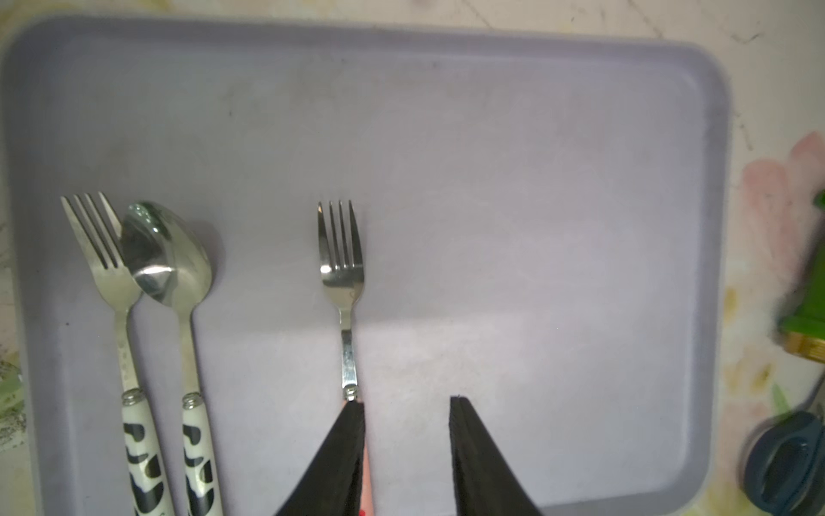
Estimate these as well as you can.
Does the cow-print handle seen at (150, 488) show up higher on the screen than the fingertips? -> no
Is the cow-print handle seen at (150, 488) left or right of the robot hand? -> left
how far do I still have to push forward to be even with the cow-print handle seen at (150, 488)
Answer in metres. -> 0.020
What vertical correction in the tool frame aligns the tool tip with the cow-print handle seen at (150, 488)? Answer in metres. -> down by 0.082
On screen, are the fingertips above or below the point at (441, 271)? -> below
